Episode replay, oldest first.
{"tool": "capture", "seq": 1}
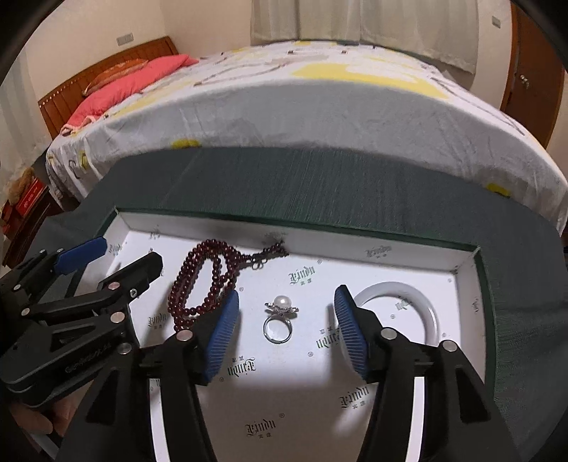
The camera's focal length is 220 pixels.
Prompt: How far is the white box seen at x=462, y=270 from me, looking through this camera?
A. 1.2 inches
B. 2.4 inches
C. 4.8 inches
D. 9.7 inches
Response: C

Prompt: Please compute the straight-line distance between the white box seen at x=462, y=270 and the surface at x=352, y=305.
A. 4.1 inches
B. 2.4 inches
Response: A

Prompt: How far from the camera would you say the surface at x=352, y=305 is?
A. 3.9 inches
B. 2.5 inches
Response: A

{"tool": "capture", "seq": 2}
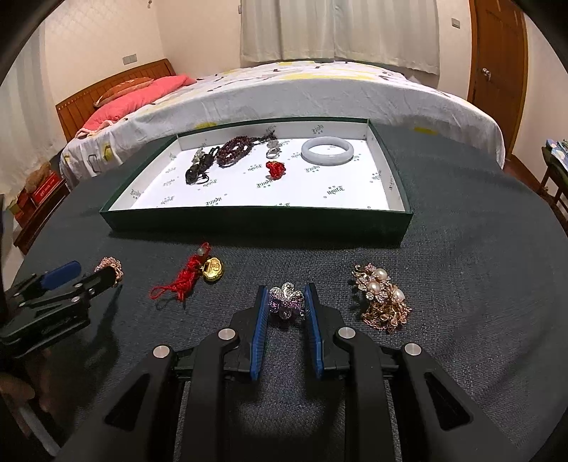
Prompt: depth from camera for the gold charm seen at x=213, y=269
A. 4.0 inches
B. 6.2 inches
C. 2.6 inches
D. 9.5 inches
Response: B

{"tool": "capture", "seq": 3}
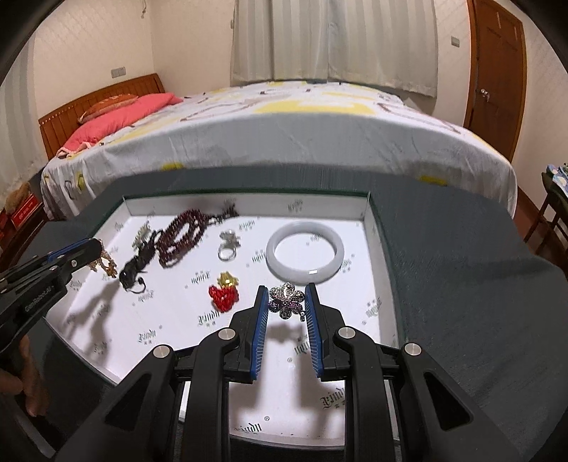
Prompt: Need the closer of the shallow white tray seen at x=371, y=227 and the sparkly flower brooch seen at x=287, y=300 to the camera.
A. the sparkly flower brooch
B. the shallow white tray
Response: A

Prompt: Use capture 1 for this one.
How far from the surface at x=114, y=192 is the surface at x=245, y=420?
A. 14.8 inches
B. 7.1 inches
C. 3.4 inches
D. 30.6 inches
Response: A

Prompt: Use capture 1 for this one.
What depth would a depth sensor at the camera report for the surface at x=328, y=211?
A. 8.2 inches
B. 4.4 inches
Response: A

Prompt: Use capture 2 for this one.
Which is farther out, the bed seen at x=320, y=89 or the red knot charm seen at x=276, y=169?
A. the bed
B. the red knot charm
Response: A

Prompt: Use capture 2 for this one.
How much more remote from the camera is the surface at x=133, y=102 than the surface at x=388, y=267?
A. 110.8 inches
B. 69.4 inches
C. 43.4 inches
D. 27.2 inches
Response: D

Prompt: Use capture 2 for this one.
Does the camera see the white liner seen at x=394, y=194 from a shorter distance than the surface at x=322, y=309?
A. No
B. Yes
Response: A

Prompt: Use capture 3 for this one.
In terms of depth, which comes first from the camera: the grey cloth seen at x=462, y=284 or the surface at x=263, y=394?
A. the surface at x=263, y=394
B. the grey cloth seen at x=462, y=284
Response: A

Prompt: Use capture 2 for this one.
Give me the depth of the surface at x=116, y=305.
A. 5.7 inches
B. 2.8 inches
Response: A

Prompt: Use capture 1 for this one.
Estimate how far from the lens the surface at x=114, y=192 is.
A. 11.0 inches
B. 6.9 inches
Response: A

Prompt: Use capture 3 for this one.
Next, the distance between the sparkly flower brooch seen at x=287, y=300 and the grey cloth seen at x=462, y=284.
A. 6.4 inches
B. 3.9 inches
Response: A

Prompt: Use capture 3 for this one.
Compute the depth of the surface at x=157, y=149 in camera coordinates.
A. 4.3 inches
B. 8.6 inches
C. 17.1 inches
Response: C

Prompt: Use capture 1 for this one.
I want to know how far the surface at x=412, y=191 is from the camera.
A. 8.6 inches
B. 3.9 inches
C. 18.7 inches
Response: A

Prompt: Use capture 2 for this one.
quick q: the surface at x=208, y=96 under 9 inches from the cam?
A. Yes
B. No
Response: B

